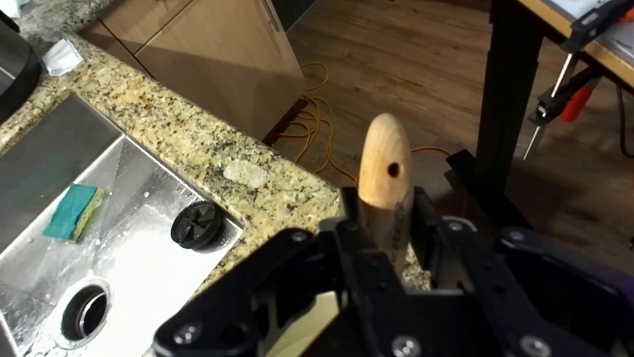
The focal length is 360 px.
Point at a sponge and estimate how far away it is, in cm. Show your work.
Position in the image: (80, 202)
Endpoints: (58, 239), (89, 186)
Apparent span = √((89 − 58)² + (239 − 186)²) = 61 px
Physical span ≈ 11.2 cm
Depth = focal length × physical span / apparent span = 360 × 11.2 / 61 = 66.1 cm
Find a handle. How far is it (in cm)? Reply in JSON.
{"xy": [274, 23], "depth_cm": 125.8}
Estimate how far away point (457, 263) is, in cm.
10.4
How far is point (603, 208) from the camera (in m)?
1.098
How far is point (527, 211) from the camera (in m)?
1.154
